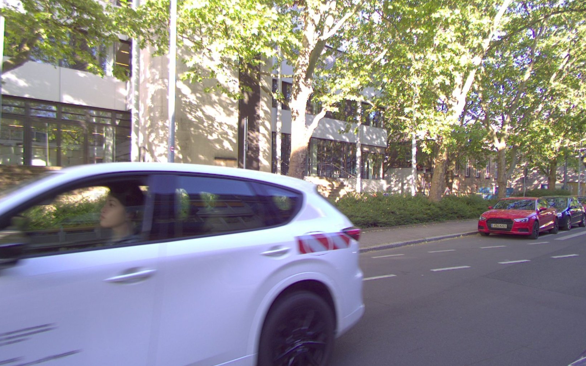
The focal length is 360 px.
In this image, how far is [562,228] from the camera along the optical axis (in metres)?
14.9

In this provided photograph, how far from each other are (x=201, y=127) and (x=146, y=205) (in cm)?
1541

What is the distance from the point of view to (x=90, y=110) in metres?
22.8

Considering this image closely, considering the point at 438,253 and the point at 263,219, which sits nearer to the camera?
the point at 263,219

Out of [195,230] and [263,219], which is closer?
[263,219]

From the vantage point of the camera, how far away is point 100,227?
3.33 meters

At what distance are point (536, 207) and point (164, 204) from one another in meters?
13.9

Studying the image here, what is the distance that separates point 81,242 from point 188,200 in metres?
1.52

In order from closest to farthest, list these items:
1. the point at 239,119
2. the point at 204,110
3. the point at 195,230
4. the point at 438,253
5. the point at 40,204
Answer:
1. the point at 40,204
2. the point at 195,230
3. the point at 438,253
4. the point at 204,110
5. the point at 239,119

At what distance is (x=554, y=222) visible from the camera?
1344cm

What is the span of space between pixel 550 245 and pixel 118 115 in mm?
24219

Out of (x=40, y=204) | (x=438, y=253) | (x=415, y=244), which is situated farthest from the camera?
(x=415, y=244)

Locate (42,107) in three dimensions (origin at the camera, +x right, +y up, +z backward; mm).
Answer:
(-13554, 3924, -19406)

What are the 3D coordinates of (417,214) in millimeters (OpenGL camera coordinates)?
(5167, -1258, -14865)

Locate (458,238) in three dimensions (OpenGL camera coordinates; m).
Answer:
(5.62, -1.80, -12.11)

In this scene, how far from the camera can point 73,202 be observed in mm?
1960

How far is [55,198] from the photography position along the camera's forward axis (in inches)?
79.9

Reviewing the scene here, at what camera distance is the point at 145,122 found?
55.6 ft

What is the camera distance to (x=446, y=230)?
520 inches

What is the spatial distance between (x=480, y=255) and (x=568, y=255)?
2006 millimetres

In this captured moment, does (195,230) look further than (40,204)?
Yes

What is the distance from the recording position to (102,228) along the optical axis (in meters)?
3.27

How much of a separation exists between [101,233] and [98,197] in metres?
1.55
